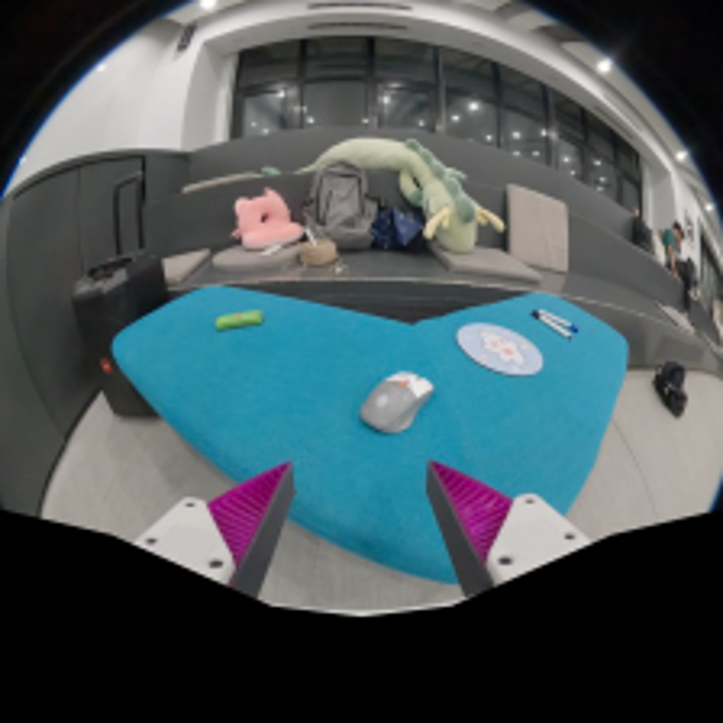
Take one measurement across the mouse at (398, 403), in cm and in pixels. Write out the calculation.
Physical size ≈ 6.2 cm
Opposite edges: (377, 389), (414, 414)
Apparent size = √((414 - 377)² + (414 - 389)²) = 45 px
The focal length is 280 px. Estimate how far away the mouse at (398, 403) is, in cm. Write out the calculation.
Distance = focal length × physical size / apparent size = 280 × 6.2 / 45 = 38.6 cm
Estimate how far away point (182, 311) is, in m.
0.68
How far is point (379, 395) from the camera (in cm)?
38.1
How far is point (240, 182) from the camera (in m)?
1.15
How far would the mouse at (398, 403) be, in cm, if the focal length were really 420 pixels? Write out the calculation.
Distance = focal length × physical size / apparent size = 420 × 6.2 / 45 = 57.9 cm
